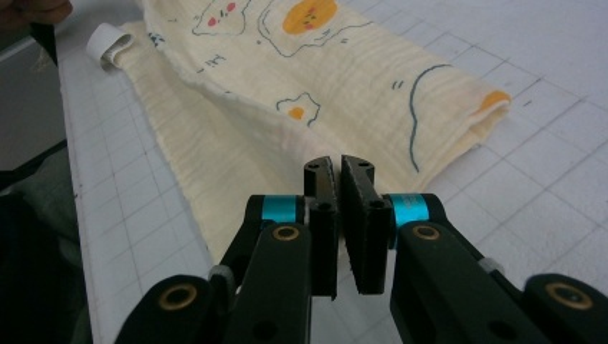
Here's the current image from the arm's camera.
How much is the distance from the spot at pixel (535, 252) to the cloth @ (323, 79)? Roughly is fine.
14 centimetres.
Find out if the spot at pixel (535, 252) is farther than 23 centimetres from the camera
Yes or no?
No.
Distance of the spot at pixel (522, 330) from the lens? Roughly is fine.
4 centimetres.
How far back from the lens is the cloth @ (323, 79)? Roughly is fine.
19 centimetres.
